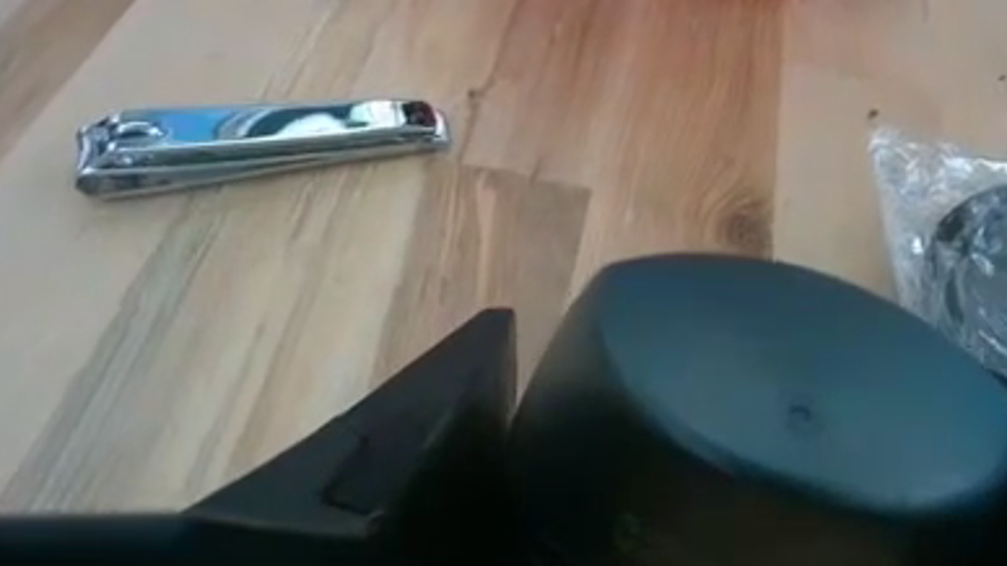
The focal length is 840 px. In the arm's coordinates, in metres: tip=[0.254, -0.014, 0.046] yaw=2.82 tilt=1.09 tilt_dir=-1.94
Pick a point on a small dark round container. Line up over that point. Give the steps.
Small dark round container: at (769, 437)
Spot straight below the gripper: (642, 520)
Error right in the picture: about -0.001 m
Error up in the picture: about -0.029 m (as if seen from straight overhead; perspective puts the point's pixel above the landing spot)
Picture right, in the arm's axes = (cos(yaw), sin(yaw)) = (cos(2.82), sin(2.82)) = (-0.949, 0.316)
Picture up, in the arm's axes = (-sin(yaw), cos(yaw)) = (-0.316, -0.949)
Move = error right * picture right + error up * picture up = -0.001 * (-0.949, 0.316) + (-0.029) * (-0.316, -0.949) = (0.010, 0.027) m
New position = tip + move = (0.254, -0.014) + (0.010, 0.027) = (0.264, 0.013) m
Distance to move = sqrt(0.010^2 + 0.027^2) = 0.029 m
Lined up already (within 0.02 m)? 0.029 >= 0.02, so no
